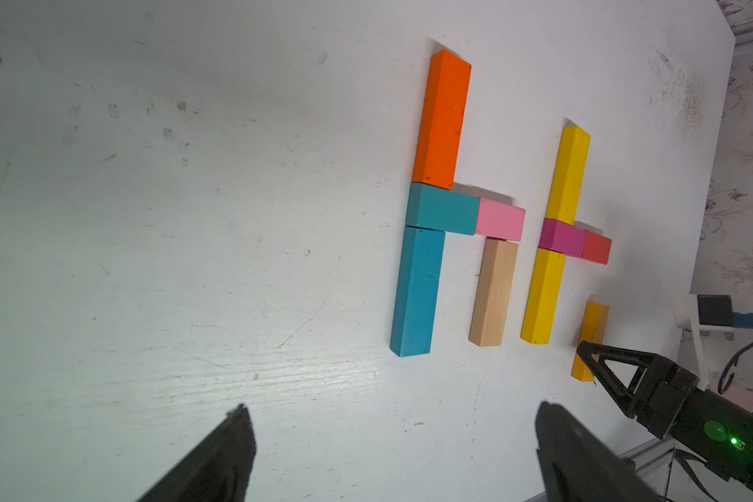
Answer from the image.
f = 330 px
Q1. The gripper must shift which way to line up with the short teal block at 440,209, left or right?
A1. right

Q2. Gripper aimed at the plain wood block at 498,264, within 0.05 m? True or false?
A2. false

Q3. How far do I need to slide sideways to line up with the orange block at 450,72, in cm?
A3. right by 3.5

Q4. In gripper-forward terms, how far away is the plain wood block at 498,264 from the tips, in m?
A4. 0.182

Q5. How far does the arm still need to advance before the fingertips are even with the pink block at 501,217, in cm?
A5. 19.5

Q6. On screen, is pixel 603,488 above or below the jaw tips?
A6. below

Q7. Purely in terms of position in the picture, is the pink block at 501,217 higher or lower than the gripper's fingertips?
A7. higher

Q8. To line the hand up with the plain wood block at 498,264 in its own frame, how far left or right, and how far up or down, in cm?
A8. right by 8.5; down by 6.0

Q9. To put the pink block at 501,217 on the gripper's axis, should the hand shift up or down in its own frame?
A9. down

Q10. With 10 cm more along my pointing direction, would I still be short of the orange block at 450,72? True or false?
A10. true

